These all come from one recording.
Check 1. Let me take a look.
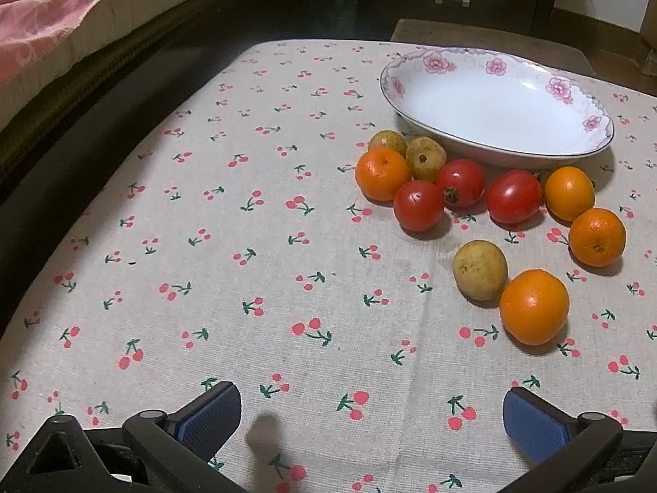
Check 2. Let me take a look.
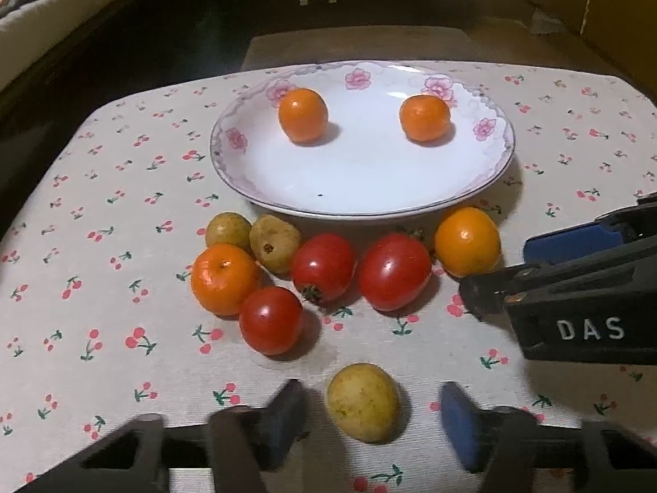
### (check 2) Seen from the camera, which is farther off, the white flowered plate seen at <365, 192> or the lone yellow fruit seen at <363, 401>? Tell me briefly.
The white flowered plate is farther.

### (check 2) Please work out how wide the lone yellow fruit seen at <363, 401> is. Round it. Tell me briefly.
About 3 cm, judging by the image.

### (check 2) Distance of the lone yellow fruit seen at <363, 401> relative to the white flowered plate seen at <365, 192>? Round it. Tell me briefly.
That's roughly 13 cm.

